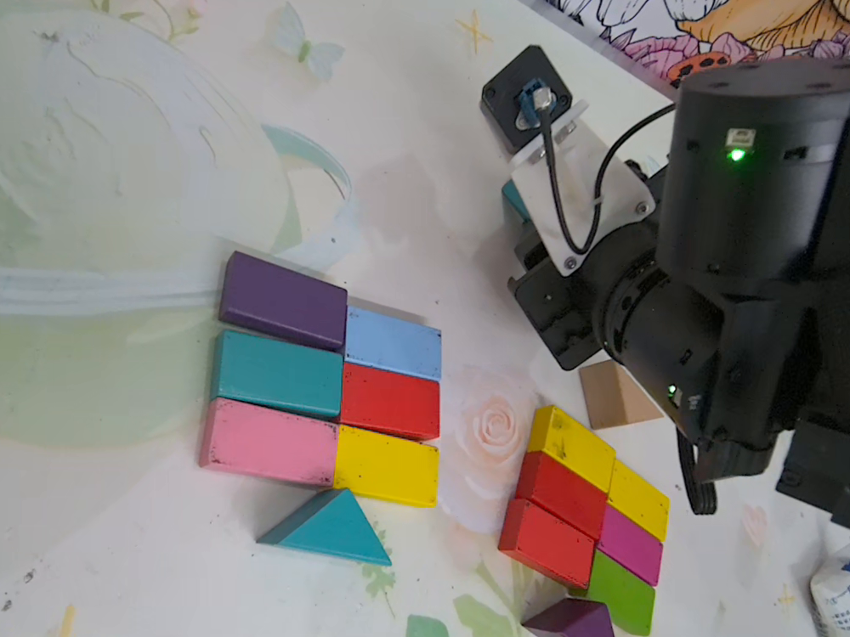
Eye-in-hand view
Could you figure out which of the purple triangle at (573, 627) and the pink brick at (261, 442) is farther away? Reply in plain English.
=> It's the purple triangle.
Let me know the length of the pink brick at (261, 442). [meters] Reply in plain English.
=> Somewhere around 0.061 m.
